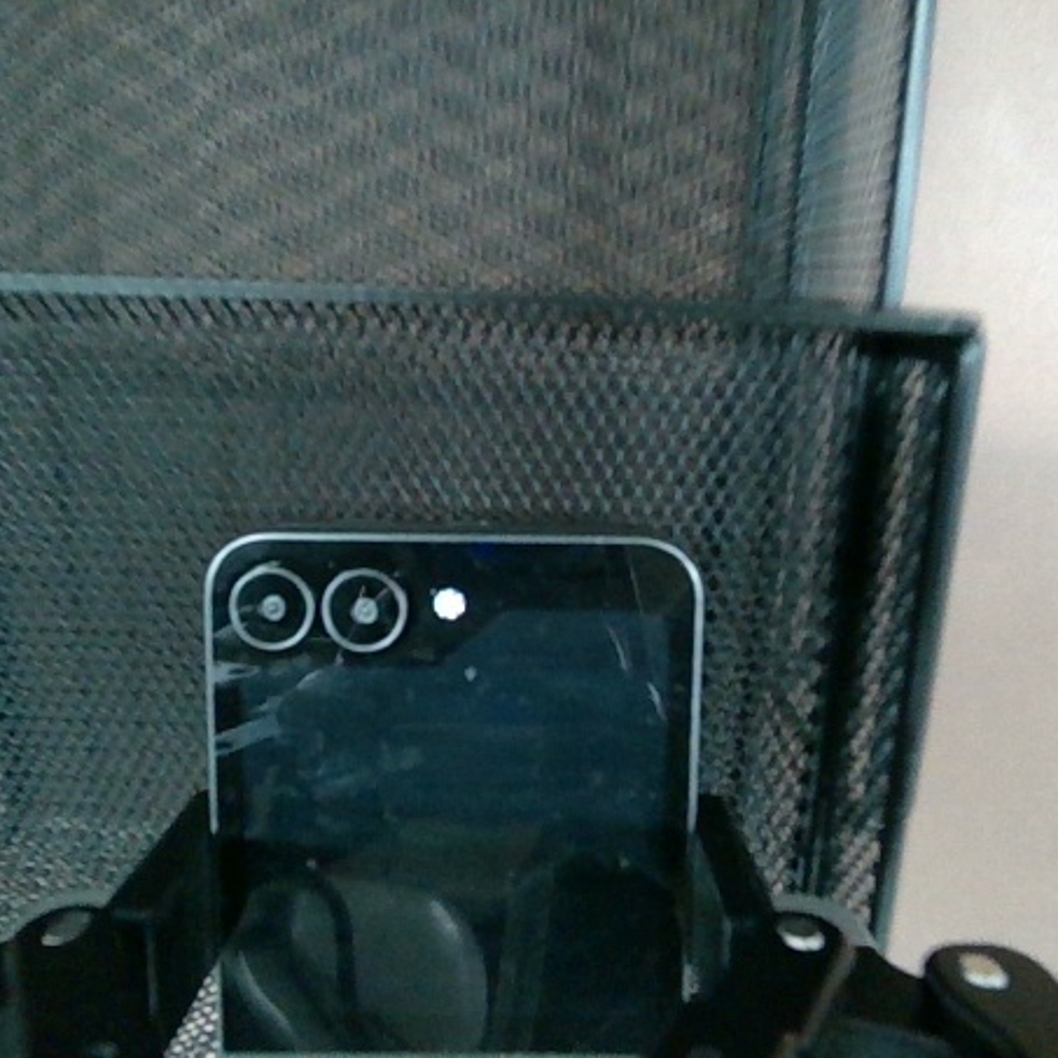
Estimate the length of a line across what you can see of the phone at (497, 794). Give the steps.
True size ≈ 7.3 cm
Edges: (211, 794), (694, 794)
Size in pixels = 694 - 211 = 483 px
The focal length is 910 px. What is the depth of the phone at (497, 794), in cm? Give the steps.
Distance from the camera = focal length * true size / size in pixels = 910 * 7.3 / 483 = 13.8 cm
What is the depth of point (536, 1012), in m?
0.139
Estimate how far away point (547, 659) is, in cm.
13.3
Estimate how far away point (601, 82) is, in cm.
24.9
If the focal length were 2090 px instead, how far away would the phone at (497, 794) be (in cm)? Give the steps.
Distance from the camera = focal length * true size / size in pixels = 2090 * 7.3 / 483 = 31.6 cm
